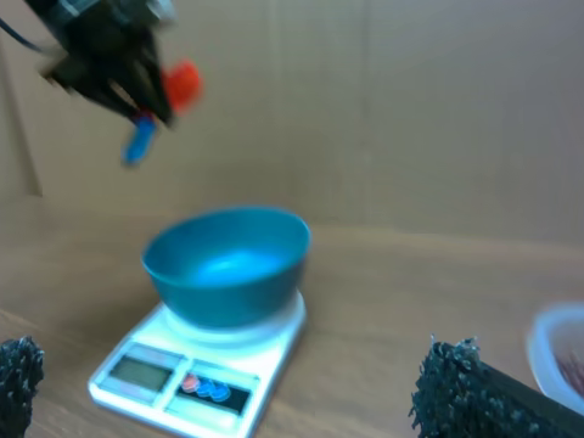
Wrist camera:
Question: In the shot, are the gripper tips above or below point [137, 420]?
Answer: Above.

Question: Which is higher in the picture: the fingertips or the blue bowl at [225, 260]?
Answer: The blue bowl at [225, 260].

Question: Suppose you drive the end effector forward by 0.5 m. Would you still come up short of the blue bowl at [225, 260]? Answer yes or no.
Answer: No.

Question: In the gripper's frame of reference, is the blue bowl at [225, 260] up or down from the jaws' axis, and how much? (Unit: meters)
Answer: 0.17 m down.

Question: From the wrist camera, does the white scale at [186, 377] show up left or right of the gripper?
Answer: Left.

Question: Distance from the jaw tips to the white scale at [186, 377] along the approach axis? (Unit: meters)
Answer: Approx. 0.18 m.

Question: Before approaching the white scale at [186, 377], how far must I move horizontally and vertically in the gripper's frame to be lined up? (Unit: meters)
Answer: 0.04 m to the left, 0.20 m down.

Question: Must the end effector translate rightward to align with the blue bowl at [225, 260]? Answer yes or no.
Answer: No.

